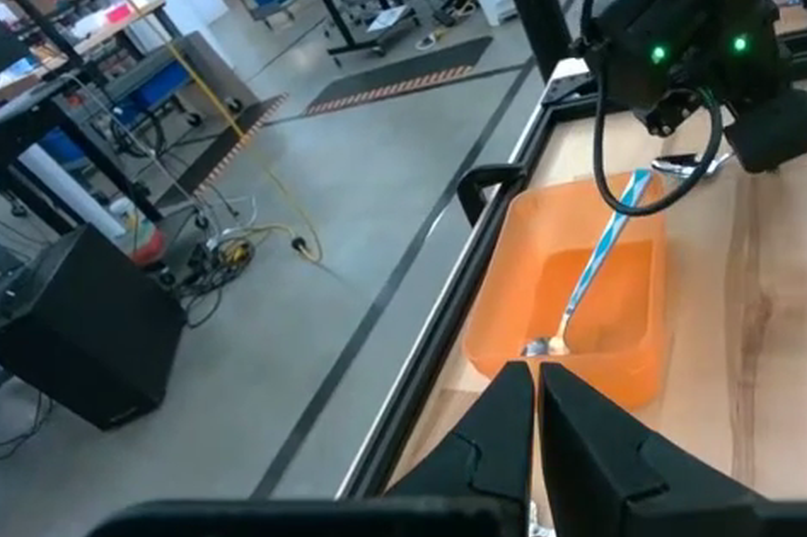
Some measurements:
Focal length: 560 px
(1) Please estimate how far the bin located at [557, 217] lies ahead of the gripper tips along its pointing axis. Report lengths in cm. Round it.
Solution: Looks like 39 cm.
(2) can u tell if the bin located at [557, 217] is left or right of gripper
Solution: It's right for the bin located at [557, 217].
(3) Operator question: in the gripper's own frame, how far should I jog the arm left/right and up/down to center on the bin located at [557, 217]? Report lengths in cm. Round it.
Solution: It's 5 cm right and 5 cm down.
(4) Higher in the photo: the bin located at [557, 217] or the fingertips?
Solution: The bin located at [557, 217] is higher in the photo.
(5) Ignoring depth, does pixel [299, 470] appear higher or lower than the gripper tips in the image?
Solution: Pixel [299, 470] is lower in the image.
